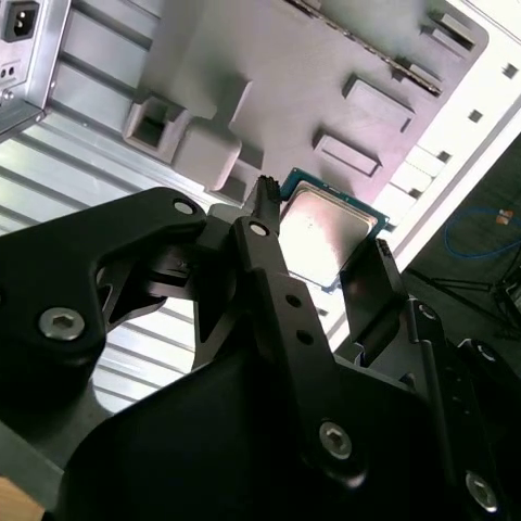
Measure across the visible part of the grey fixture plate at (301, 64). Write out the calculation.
Actual span ≈ 22.4 cm
Edges: (154, 39), (437, 110)
Span in the image = √((437 − 154)² + (110 − 39)²) = 292 px
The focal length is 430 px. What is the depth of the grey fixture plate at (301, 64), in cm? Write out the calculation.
Distance = focal length × actual span / span in the image = 430 × 22.4 / 292 = 33.0 cm
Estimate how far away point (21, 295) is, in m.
0.07
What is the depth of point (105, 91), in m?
0.34
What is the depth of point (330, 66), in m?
0.32
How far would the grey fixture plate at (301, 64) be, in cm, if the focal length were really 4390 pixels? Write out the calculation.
Distance = focal length × actual span / span in the image = 4390 × 22.4 / 292 = 336.8 cm
